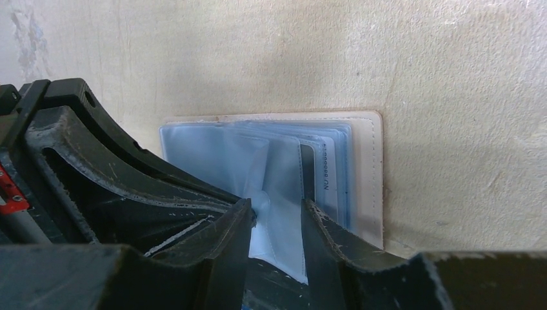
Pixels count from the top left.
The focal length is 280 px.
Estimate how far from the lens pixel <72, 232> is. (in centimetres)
10.3 cm
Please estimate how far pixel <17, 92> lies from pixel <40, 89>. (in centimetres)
1.8 cm
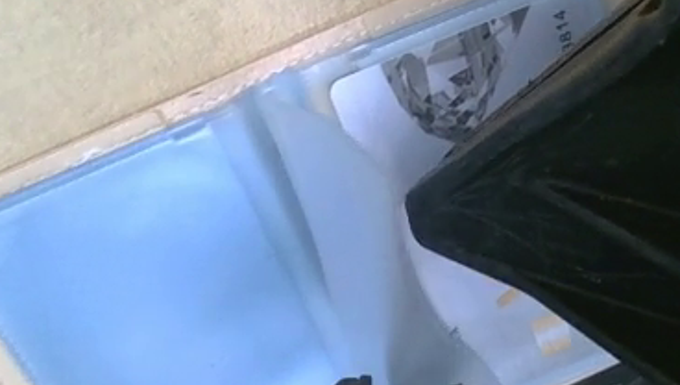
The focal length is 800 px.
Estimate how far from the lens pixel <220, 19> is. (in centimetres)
15.9 cm
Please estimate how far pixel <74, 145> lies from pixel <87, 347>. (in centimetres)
4.2 cm
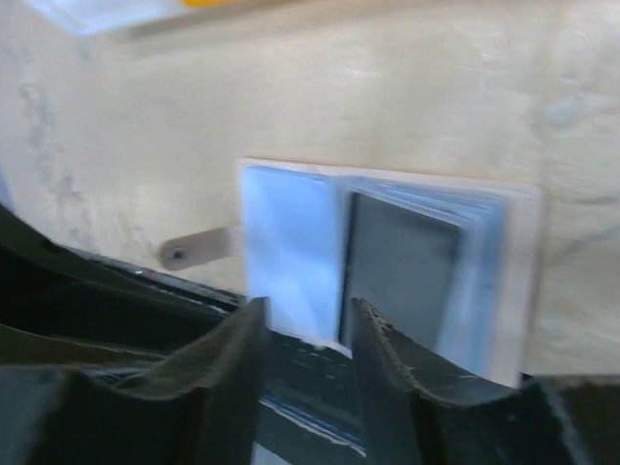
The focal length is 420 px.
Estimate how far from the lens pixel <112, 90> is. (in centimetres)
31.2 cm
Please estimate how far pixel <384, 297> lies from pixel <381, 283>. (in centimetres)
0.8 cm
